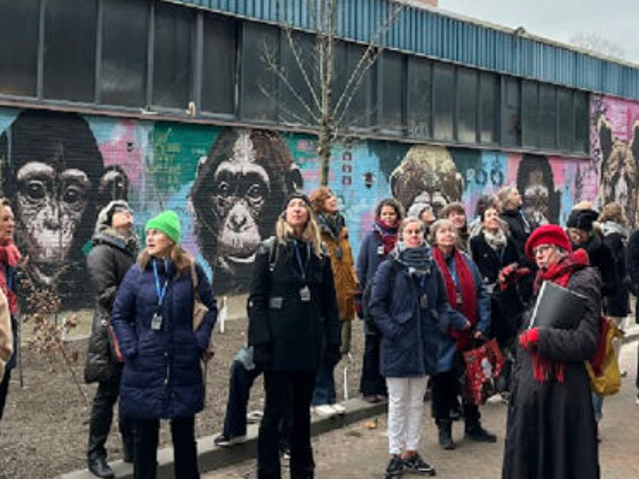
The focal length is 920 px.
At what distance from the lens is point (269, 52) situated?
16.3 meters

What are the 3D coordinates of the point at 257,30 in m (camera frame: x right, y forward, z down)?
(-1.11, 16.20, -3.75)

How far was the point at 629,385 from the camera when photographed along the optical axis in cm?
1032

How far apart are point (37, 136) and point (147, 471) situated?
26.3 feet

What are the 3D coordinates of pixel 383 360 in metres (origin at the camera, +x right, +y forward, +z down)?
(0.45, 6.61, 0.86)

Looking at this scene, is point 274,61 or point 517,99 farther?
point 517,99

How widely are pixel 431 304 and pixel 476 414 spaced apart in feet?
5.01

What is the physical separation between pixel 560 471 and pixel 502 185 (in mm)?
18607

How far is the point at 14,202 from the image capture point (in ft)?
39.8

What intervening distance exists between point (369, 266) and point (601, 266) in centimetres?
213

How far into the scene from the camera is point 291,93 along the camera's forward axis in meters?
16.9

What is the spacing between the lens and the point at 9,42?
1229cm

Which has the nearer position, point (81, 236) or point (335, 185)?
point (81, 236)

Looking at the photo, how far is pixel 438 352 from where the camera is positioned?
6.87 meters

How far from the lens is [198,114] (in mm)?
15088

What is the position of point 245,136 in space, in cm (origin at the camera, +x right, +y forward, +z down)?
(-129, 1585, -179)

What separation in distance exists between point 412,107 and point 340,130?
8.81ft

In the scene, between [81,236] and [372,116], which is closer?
[81,236]

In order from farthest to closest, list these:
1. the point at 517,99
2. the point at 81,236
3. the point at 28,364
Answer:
the point at 517,99 → the point at 81,236 → the point at 28,364

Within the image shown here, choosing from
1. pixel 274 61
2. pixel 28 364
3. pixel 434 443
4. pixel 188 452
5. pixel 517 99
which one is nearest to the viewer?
pixel 188 452

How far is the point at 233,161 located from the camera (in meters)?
15.6

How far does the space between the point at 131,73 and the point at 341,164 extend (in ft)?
17.8

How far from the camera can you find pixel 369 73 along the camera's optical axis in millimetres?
18686
